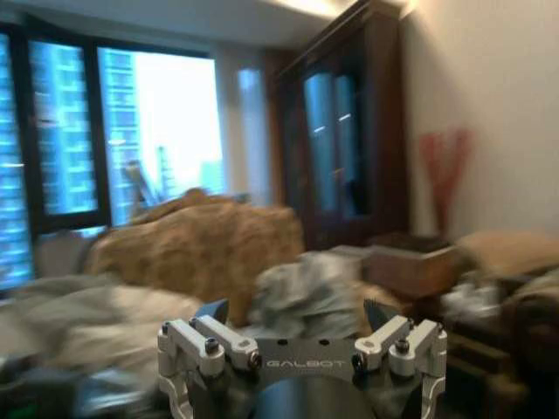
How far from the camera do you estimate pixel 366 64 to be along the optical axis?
2.179 metres

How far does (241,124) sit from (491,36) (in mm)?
2505

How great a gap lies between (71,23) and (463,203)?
3586 millimetres

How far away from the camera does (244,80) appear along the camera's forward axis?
348.8 cm

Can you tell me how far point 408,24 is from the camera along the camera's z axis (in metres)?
2.325

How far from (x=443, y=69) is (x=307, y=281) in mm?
1805

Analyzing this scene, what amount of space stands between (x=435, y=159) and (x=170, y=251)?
1.805m

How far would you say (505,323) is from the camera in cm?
109.7

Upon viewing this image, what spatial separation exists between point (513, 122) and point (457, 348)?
118.6cm

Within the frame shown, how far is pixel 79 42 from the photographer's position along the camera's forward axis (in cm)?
270.2

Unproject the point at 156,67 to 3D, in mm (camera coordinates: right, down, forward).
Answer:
(-1360, -1178, 3033)

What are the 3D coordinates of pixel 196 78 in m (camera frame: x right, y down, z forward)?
(-0.995, -1.163, 3.232)

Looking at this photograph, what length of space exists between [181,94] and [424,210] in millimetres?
2629

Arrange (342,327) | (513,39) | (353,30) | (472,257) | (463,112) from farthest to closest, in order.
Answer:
(353,30)
(463,112)
(513,39)
(472,257)
(342,327)

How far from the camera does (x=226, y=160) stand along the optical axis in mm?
3409

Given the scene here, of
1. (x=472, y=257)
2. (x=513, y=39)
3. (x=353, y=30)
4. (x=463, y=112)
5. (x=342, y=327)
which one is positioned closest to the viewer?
(x=342, y=327)

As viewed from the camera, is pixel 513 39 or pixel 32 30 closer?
pixel 513 39

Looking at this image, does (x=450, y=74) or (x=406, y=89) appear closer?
(x=450, y=74)

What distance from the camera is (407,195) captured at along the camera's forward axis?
2.384m

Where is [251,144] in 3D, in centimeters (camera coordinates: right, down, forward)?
(-40.0, -65.0, 355.5)

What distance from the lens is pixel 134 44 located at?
2.953 m

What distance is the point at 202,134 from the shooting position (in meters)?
3.279

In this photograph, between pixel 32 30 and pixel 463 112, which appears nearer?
pixel 463 112
